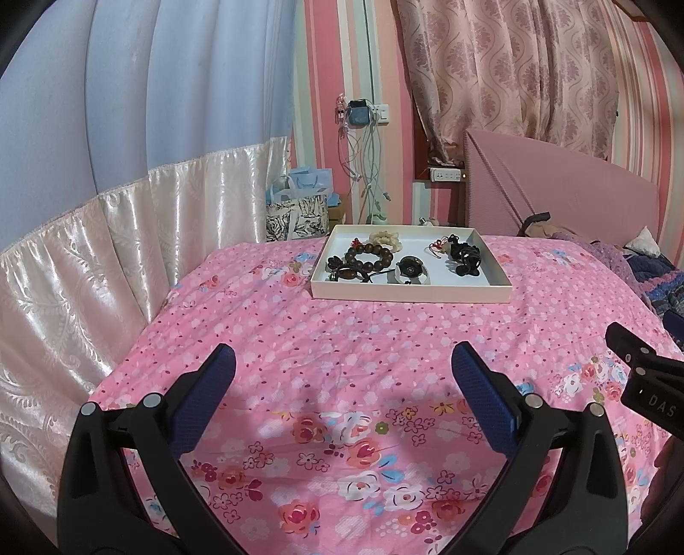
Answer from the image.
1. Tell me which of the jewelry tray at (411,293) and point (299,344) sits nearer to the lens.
point (299,344)
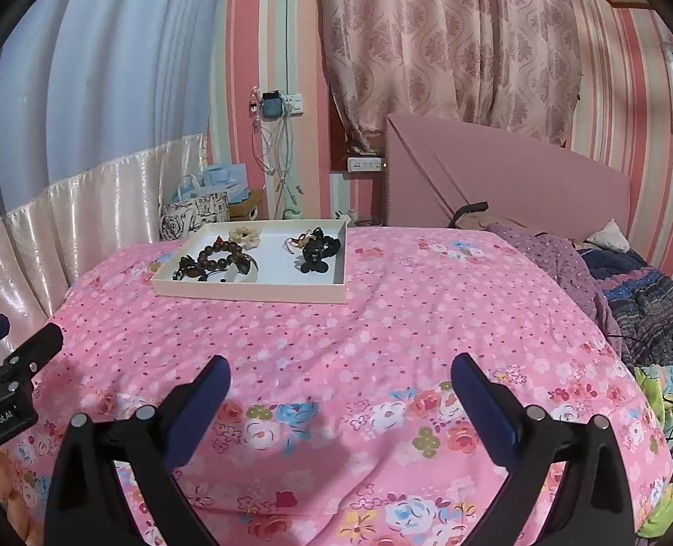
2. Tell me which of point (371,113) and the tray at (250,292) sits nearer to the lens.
the tray at (250,292)
